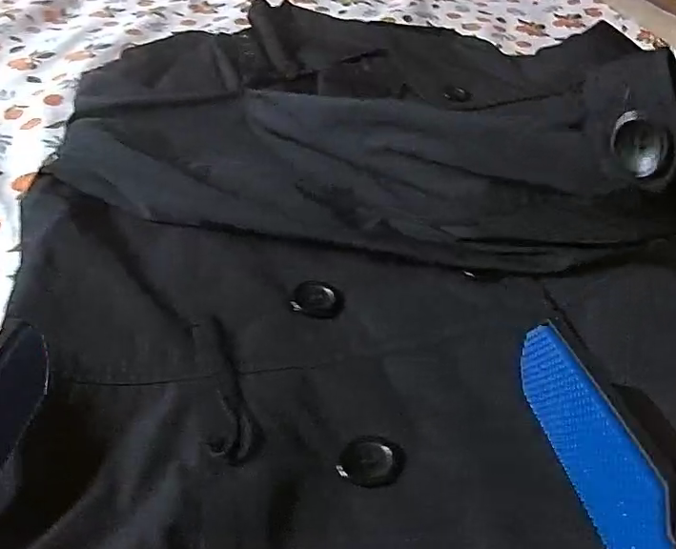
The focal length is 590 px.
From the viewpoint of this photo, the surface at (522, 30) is 69.0 cm away.
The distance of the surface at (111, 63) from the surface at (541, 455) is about 49.5 cm.
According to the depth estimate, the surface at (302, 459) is 23.2 cm from the camera.
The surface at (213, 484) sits 21.3 cm from the camera.
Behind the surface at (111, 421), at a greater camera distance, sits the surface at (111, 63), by 27.2 cm.
